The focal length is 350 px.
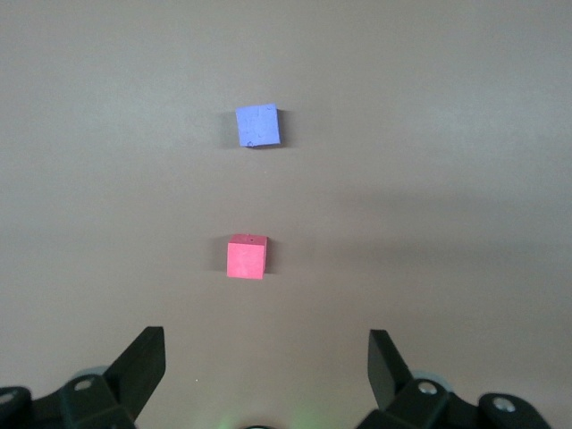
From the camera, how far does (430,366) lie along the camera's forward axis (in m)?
0.67

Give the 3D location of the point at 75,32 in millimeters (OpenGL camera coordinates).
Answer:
(-348, 303, -560)

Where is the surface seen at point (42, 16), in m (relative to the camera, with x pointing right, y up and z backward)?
(-0.398, 0.326, -0.556)

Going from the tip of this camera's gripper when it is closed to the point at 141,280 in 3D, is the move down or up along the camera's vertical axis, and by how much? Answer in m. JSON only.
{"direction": "down", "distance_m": 0.053}

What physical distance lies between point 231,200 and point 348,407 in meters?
0.47

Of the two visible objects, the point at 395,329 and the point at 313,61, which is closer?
the point at 313,61

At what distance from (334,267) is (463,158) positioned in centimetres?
29.4

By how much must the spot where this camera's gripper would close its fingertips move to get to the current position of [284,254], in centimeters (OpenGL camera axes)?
(0.3, -0.3, -46.5)

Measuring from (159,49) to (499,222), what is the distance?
65.7 cm

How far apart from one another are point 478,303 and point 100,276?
0.71 metres

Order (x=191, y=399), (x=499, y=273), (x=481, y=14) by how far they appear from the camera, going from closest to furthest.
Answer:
(x=481, y=14) → (x=499, y=273) → (x=191, y=399)

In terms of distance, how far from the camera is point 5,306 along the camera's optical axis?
651mm

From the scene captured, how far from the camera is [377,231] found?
62.1 cm

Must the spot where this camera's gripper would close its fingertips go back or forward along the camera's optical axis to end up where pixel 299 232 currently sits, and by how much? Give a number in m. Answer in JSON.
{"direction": "forward", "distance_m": 0.457}

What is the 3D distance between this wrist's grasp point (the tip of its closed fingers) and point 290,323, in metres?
0.51

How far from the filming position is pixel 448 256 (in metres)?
0.63

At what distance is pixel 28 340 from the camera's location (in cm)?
66.5

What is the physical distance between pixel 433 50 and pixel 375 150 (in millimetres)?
184

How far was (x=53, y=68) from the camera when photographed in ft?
1.87

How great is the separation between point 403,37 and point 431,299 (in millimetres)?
462

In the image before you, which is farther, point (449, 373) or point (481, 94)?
point (449, 373)

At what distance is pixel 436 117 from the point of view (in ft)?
1.91

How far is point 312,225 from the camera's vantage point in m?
0.62

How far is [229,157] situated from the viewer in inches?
23.52

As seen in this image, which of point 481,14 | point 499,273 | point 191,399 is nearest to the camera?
point 481,14

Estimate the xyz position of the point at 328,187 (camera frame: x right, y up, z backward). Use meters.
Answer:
(0.069, 0.054, -0.606)

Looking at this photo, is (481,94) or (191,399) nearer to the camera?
(481,94)
